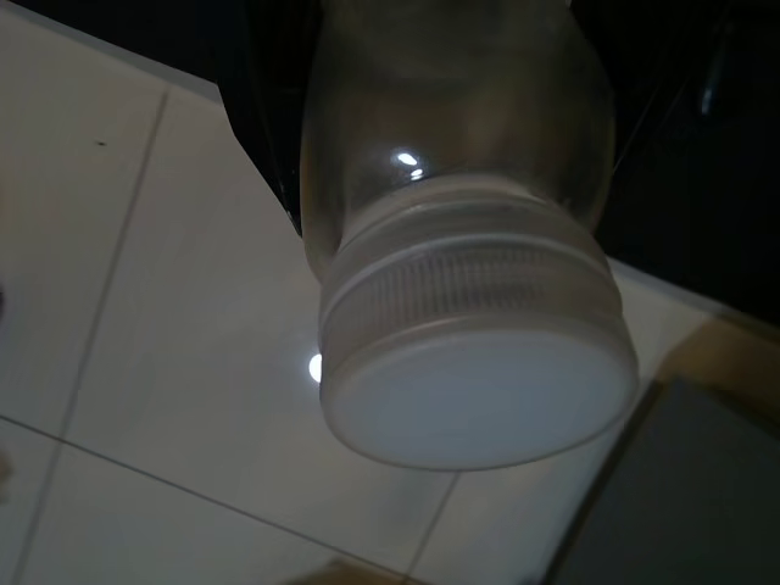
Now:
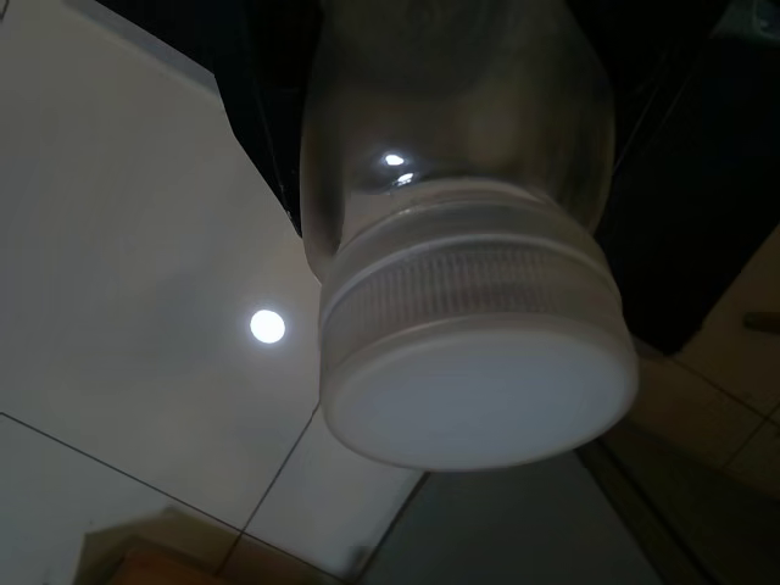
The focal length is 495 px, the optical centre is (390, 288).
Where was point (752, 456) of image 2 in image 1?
hidden
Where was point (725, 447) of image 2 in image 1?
hidden
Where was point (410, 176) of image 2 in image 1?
moved
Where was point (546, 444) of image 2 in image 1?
on the gripper
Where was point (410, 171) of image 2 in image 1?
moved
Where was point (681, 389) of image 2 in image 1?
hidden
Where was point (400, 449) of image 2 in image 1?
on the gripper
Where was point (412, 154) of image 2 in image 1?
moved
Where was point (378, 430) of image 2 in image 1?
on the gripper
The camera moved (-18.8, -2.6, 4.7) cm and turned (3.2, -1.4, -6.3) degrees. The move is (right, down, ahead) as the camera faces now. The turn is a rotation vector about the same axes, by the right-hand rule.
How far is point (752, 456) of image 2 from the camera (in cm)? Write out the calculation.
In image 1: hidden, so can't triangulate
Estimated depth ~ 92.0 cm
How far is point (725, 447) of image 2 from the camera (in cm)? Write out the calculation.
In image 1: hidden, so can't triangulate
Estimated depth ~ 91.1 cm
